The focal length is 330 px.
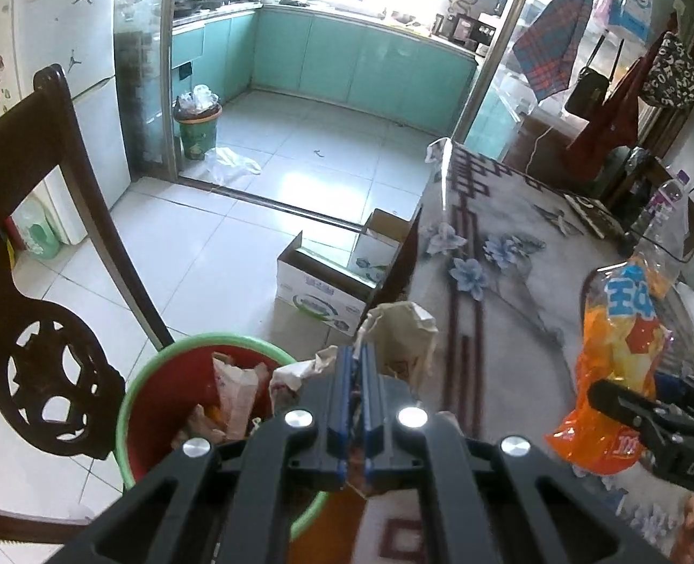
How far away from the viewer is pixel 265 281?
1.240m

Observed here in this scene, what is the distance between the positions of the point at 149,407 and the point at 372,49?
2506mm

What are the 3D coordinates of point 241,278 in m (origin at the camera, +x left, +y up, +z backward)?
(0.405, 0.013, -1.224)

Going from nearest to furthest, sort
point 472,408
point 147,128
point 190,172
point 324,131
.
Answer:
point 472,408, point 147,128, point 190,172, point 324,131

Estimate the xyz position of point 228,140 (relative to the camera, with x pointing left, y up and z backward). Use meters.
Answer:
(0.726, 0.851, -1.792)

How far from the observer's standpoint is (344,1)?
194.6 cm

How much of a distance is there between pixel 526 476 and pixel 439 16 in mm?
2952

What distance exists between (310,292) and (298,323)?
0.138 m

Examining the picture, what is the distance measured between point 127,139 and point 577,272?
1.884 metres

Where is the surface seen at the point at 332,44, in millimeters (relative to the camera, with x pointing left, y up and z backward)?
(124, 1752, -1990)

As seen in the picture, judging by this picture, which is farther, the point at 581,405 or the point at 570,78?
the point at 570,78

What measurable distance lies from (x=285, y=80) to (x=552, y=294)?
102.54 inches

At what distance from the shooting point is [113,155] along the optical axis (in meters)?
1.159

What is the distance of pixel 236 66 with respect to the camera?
1957 mm

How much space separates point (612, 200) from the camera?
3.123 feet

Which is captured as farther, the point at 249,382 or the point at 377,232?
the point at 377,232

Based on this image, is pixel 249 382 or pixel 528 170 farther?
pixel 528 170

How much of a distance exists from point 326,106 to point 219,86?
861mm

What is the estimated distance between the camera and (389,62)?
203.0 cm

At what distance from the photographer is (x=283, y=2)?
6.034 feet

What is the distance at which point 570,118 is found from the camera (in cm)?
86.7

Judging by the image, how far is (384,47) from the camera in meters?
1.947

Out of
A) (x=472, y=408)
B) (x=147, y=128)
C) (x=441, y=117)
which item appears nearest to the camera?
(x=472, y=408)
